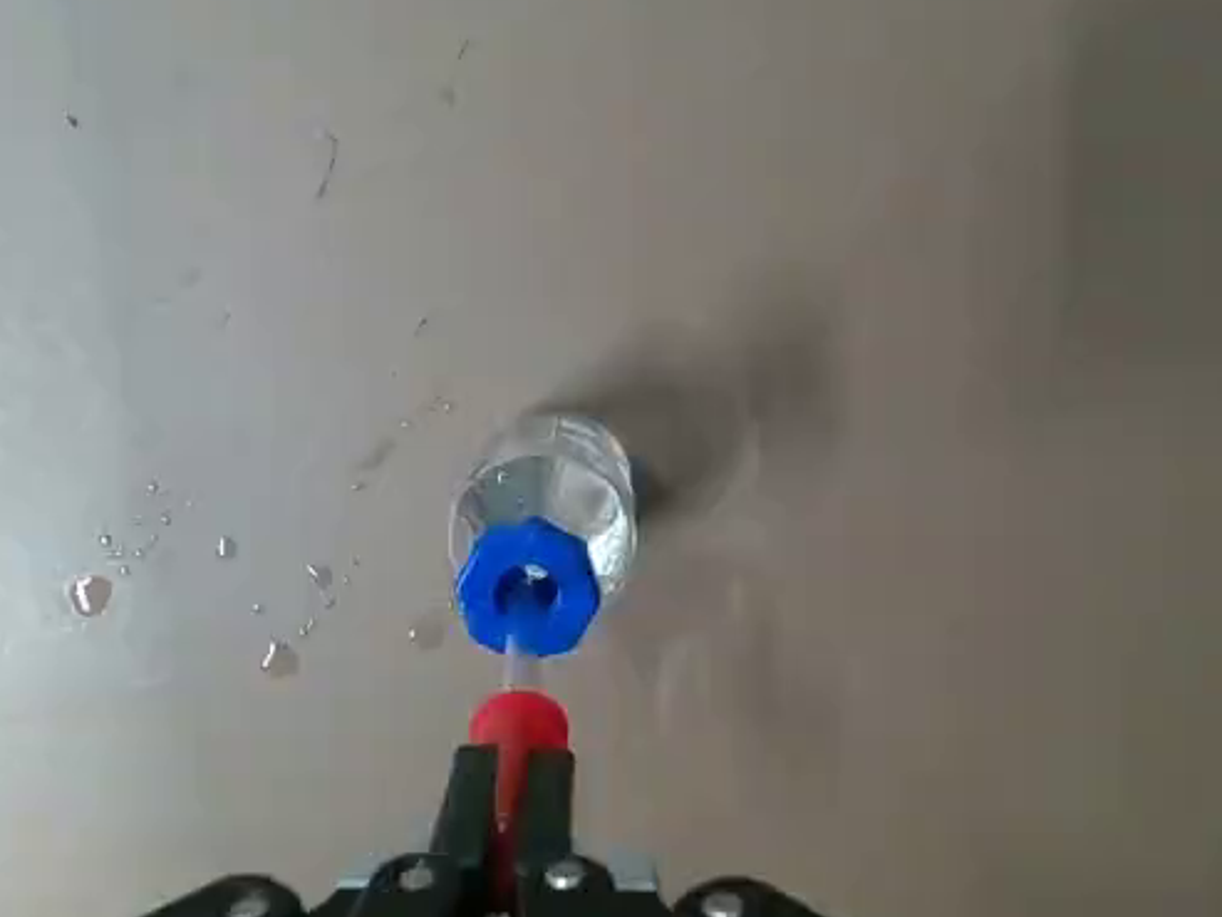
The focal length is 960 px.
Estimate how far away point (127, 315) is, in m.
0.332
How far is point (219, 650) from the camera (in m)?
0.362
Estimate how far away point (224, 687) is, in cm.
36.6
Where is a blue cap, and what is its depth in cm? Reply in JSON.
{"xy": [526, 581], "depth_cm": 24.6}
